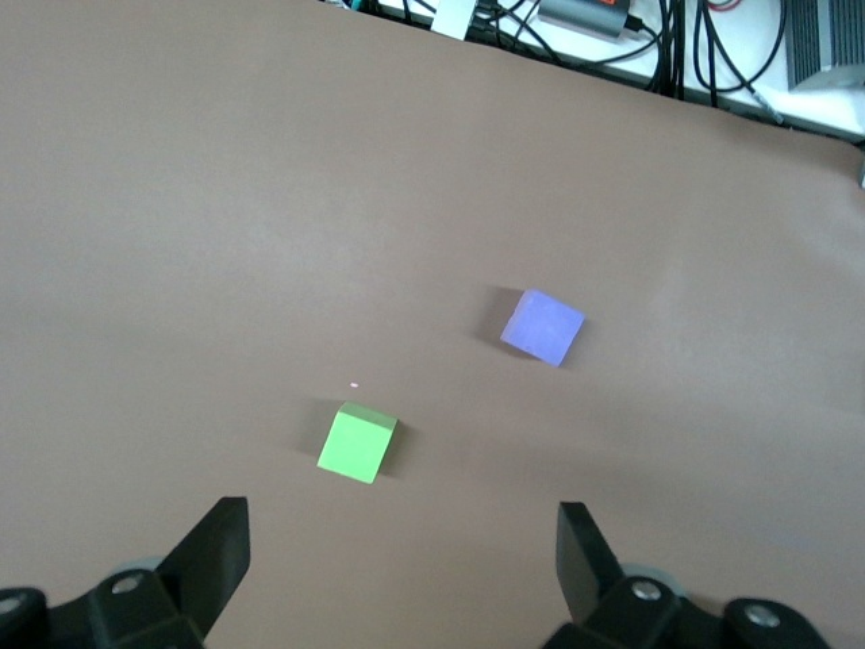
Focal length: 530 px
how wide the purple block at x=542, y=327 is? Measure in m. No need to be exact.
about 0.06 m
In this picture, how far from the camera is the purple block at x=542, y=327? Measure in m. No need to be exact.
about 0.52 m
